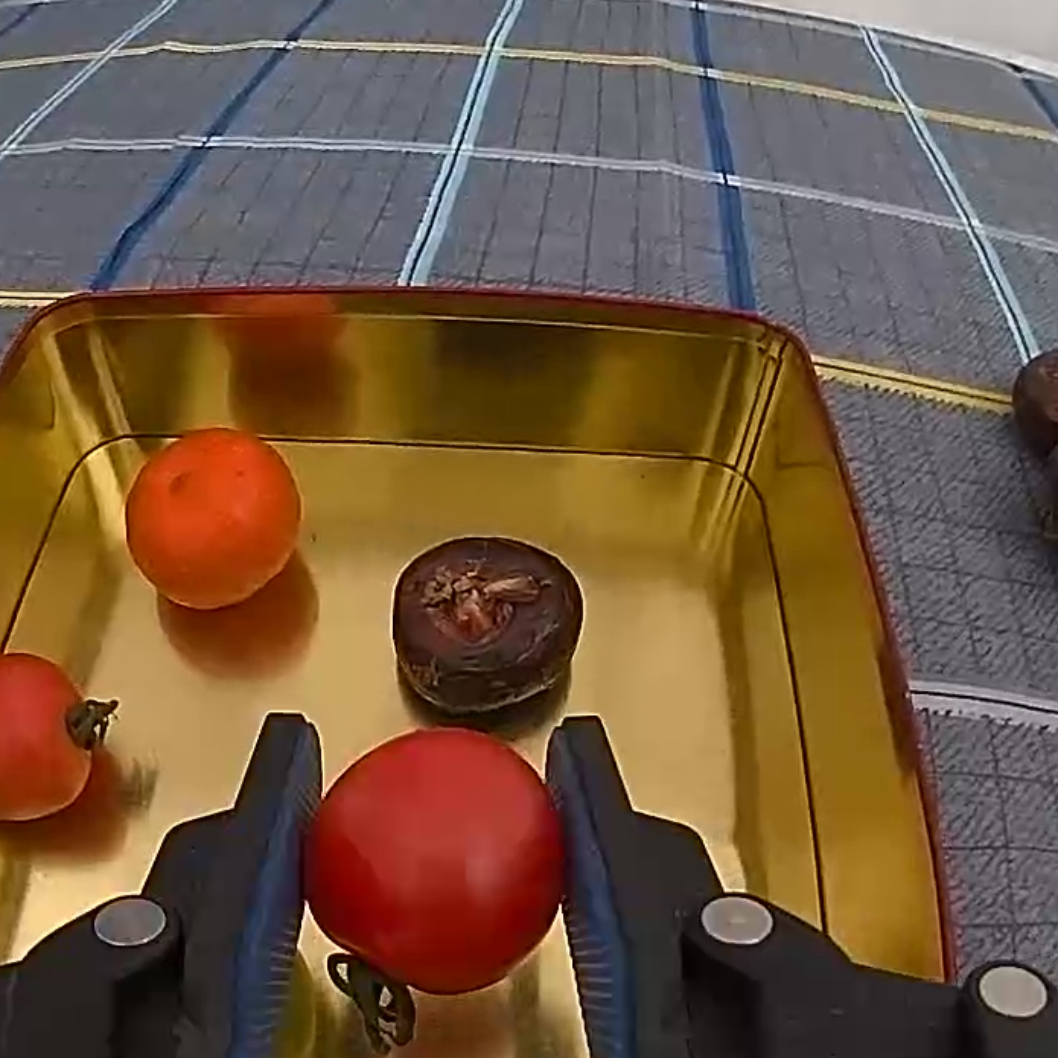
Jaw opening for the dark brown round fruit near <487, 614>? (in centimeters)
About 3.6 cm.
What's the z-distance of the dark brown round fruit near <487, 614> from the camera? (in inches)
About 7.0 in.
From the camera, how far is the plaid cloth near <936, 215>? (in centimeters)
About 32.1 cm.
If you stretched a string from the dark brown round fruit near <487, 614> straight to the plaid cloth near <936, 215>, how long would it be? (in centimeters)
About 27.2 cm.
